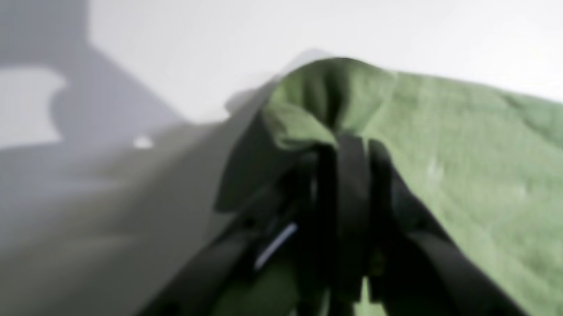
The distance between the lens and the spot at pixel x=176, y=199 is 4.7 inches.
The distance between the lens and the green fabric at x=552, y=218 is 5.9 inches.
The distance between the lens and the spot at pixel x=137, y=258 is 4.6 inches.
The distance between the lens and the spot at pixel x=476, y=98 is 5.5 inches.
